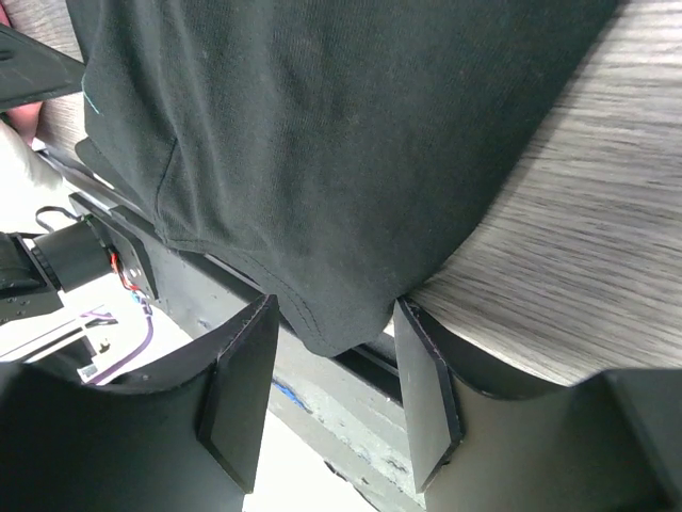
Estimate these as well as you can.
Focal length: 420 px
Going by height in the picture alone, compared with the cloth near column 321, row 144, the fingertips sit lower.
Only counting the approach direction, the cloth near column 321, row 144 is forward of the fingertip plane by 2.2 cm.
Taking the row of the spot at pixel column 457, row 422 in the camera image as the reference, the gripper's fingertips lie above it.
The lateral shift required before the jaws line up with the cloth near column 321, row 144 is 0.4 cm left.
